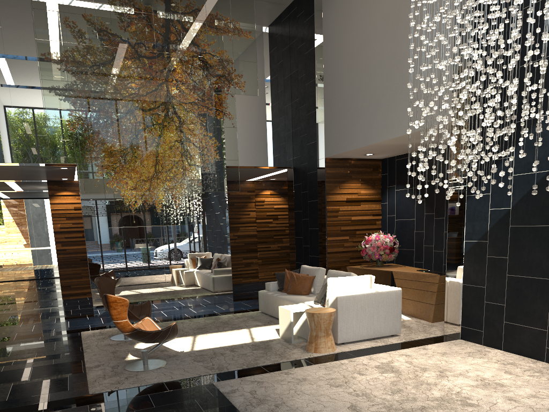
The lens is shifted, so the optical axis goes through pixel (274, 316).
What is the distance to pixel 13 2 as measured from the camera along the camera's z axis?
755 cm

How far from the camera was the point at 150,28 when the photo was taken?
760cm

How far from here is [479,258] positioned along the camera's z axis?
572 centimetres

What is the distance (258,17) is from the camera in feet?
30.1

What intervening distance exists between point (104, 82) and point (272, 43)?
3748mm

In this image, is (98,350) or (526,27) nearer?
(526,27)

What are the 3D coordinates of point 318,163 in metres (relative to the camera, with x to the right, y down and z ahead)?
(0.86, -2.98, 9.00)

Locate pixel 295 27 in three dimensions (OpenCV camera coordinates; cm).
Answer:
(41, -579, 923)

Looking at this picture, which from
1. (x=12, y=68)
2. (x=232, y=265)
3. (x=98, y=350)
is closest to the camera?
(x=98, y=350)

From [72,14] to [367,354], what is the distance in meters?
6.82

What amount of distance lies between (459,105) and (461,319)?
9.26ft

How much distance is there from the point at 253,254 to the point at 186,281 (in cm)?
393

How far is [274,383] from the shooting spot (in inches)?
187

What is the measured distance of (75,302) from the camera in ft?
35.4

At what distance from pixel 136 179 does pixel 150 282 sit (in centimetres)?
210

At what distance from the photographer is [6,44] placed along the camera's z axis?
7.61m

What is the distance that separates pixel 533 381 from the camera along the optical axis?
451 cm

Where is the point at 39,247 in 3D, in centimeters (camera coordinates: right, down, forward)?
(-832, -246, 1636)

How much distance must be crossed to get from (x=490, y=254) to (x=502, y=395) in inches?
81.8

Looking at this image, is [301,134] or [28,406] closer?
[28,406]

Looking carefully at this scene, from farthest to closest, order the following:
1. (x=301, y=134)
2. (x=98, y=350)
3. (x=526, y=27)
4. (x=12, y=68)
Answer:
(x=301, y=134) > (x=12, y=68) > (x=98, y=350) > (x=526, y=27)

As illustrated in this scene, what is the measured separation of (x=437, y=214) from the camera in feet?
26.4

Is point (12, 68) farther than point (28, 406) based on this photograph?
Yes
